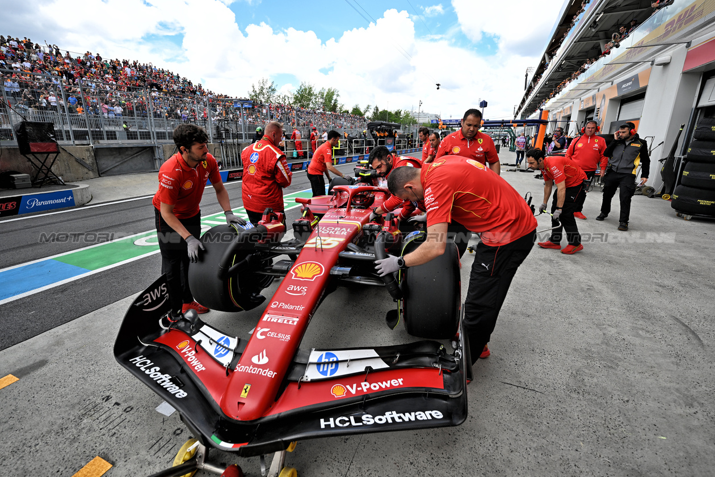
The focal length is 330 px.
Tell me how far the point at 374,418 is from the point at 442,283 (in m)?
1.14

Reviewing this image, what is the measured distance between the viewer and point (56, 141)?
892 cm

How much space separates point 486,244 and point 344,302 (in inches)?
71.7

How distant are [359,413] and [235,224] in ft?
6.86

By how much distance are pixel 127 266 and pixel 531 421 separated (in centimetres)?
487

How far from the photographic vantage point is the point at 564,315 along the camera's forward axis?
337cm

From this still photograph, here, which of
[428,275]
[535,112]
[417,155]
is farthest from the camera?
[535,112]

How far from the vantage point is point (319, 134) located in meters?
22.1

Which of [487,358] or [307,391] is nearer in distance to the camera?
[307,391]

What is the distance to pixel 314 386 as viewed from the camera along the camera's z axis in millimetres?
1856

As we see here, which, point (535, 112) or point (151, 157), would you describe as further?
point (535, 112)

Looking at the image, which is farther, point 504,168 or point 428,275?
point 504,168

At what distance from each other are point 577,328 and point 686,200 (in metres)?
6.15

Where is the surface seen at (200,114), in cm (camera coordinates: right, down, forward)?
(-650, -513, 1364)

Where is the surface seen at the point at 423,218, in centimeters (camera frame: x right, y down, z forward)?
(68, -21, 343)

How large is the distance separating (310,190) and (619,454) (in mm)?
9533

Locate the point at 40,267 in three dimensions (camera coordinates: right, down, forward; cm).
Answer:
(-415, 38, 432)

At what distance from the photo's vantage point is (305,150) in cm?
1883

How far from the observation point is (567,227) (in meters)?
5.23

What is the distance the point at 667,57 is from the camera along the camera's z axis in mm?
9580

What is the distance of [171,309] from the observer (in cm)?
246

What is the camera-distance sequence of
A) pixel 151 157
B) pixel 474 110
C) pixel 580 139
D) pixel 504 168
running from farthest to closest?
pixel 504 168
pixel 151 157
pixel 580 139
pixel 474 110

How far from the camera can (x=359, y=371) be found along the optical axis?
1.92 meters
